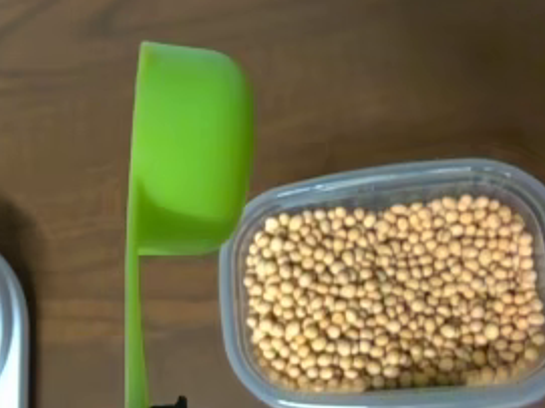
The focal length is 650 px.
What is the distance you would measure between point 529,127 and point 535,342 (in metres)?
0.14

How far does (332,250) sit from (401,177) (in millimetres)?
49

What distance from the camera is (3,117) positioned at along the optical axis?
492 mm

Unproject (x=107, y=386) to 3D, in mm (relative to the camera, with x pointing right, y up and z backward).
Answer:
(-107, -119, -409)

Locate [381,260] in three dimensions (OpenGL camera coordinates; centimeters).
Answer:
(5.3, -2.9, -35.3)

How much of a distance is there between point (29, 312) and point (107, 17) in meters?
0.24

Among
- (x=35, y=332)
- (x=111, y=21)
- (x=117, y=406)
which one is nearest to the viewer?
(x=117, y=406)

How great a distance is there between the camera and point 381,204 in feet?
1.18

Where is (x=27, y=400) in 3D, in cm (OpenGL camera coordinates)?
(-16.1, -13.1, -40.3)

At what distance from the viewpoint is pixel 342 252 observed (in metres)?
0.35

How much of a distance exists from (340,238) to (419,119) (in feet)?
0.37

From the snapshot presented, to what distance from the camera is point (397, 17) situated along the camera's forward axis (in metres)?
0.45

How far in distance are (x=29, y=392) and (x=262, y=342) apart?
187mm

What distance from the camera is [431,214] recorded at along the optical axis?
35.7 centimetres

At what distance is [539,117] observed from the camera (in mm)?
416

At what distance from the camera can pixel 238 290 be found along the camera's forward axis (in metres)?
0.34

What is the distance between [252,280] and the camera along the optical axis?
347 millimetres

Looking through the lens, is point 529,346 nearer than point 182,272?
Yes

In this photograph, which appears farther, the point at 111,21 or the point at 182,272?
the point at 111,21

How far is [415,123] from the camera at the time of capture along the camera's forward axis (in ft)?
1.41

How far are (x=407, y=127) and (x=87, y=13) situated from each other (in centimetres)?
26.0

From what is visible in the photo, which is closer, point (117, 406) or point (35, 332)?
point (117, 406)

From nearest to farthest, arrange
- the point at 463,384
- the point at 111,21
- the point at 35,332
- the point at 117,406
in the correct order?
1. the point at 463,384
2. the point at 117,406
3. the point at 35,332
4. the point at 111,21
